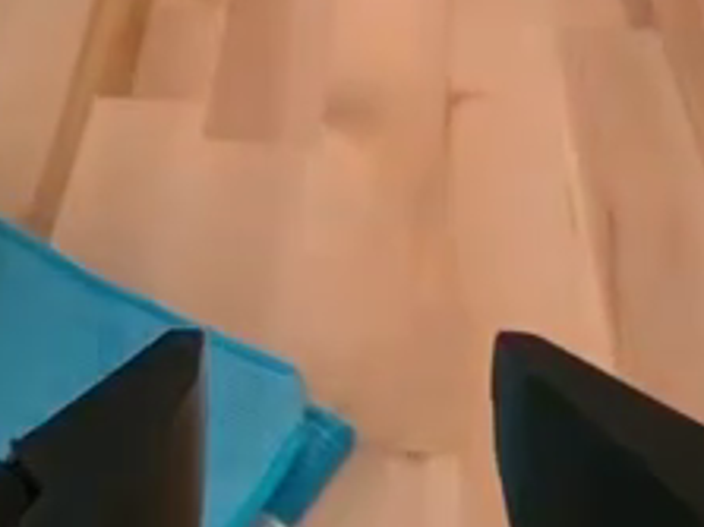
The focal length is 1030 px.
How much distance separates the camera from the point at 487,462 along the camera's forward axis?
28.5 cm

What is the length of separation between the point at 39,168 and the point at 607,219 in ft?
0.635

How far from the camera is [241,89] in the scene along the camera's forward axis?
37.9 centimetres

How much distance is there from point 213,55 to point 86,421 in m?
0.327

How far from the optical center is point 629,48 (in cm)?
40.9

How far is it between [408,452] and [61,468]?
21.8 cm

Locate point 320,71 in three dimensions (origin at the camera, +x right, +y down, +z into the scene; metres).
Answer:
(-0.013, -0.074, 0.389)

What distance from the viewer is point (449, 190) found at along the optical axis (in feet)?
1.153

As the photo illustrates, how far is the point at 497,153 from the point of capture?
14.36 inches

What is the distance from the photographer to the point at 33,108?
367mm

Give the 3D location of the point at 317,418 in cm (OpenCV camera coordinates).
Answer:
(-1.0, 4.2, 28.6)

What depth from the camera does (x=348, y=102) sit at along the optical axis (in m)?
0.379

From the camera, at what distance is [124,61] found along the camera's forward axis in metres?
0.387

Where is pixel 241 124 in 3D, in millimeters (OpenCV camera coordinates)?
(-41, -51, 367)

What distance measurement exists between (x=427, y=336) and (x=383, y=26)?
0.502ft

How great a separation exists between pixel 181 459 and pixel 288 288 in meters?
0.231

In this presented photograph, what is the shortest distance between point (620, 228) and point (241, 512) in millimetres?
160

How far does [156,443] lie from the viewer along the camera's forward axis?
0.079 m
